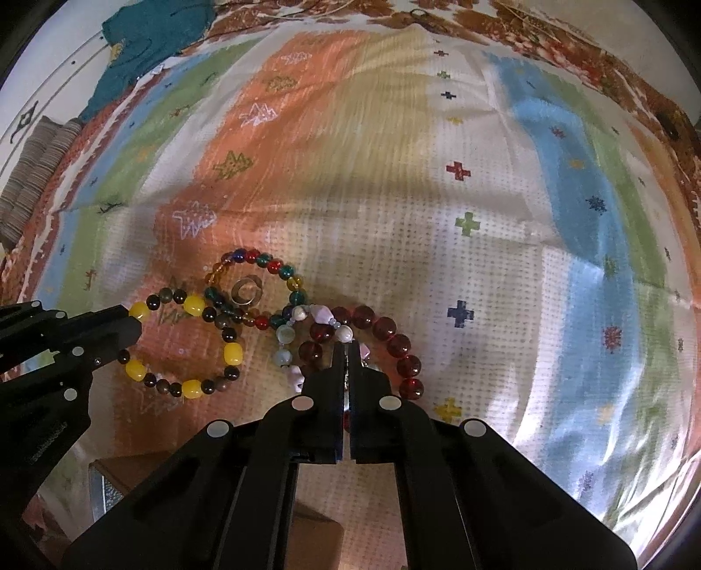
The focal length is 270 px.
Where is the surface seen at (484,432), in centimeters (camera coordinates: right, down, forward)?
(3.8, 4.1, 6.1)

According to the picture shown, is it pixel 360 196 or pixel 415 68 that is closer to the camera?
pixel 360 196

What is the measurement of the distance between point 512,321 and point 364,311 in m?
0.090

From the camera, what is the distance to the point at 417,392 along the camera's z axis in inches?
5.21

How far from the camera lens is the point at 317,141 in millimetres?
197

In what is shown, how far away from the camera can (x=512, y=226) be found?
0.151 m

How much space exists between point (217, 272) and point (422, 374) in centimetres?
14.7

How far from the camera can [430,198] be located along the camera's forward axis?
15.9 cm

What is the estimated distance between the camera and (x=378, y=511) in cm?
11.4

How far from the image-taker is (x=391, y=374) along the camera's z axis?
0.141 m

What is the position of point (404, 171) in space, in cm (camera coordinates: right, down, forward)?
(3.9, -8.3, 17.9)

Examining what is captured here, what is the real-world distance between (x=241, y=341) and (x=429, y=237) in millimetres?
133

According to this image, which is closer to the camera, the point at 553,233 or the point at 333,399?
the point at 333,399

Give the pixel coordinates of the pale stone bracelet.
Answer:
(285, 336)

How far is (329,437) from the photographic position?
6.7 cm

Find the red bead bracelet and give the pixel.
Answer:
(396, 342)

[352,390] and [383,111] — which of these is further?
[383,111]

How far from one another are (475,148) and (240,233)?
0.638 ft

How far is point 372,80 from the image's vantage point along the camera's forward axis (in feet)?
0.747
